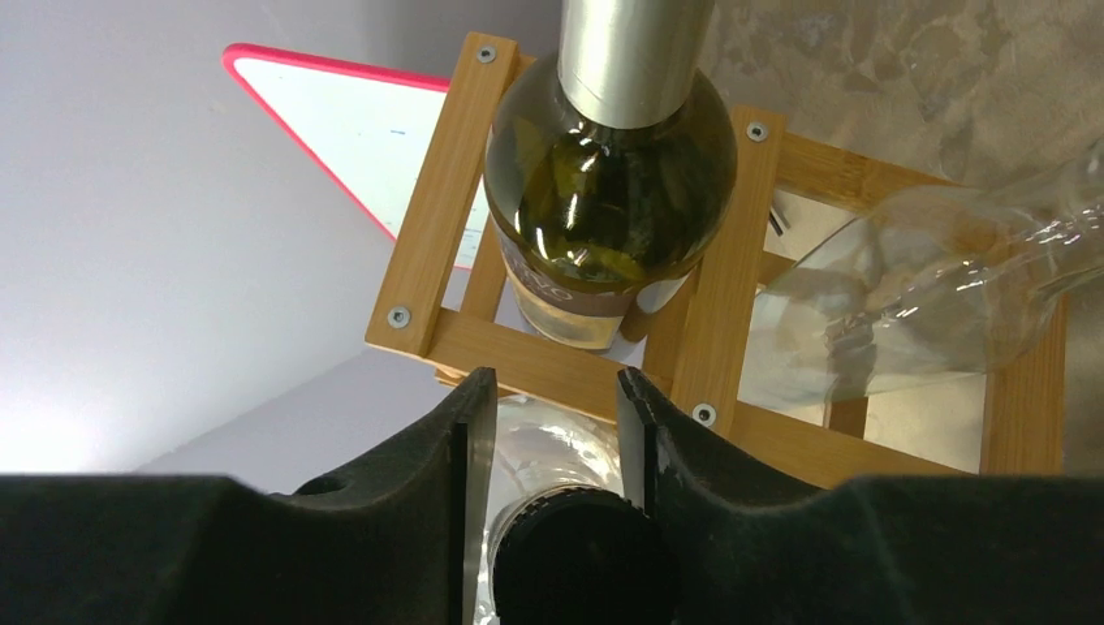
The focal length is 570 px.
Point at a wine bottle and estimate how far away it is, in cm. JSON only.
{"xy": [611, 146], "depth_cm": 13.1}
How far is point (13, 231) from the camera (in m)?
0.423
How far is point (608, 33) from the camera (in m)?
0.100
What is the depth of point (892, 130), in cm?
25.4
